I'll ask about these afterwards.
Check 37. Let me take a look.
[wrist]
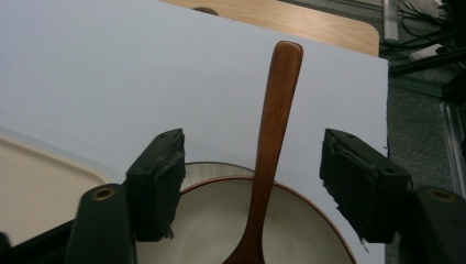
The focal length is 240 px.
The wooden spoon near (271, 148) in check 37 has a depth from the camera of 0.123 m.
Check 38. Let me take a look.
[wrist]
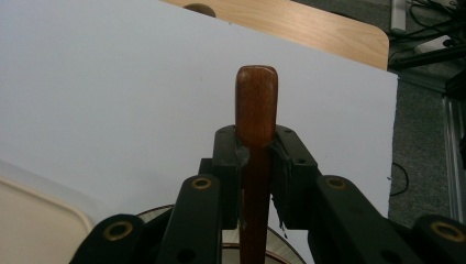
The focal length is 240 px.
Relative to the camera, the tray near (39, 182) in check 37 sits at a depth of 0.192 m.
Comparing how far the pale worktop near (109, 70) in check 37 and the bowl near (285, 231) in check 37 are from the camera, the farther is the pale worktop.
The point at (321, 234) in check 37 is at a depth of 0.126 m.
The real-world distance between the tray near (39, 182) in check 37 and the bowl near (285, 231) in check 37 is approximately 0.196 m.
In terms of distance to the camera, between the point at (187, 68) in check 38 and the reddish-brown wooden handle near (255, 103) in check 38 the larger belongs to the point at (187, 68) in check 38.
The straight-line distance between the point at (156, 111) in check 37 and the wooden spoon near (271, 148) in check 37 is 0.148 m.
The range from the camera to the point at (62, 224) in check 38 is 0.175 m.
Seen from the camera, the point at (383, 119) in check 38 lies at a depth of 0.234 m.
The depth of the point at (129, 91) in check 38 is 0.230 m.
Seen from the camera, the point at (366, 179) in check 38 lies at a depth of 0.209 m.
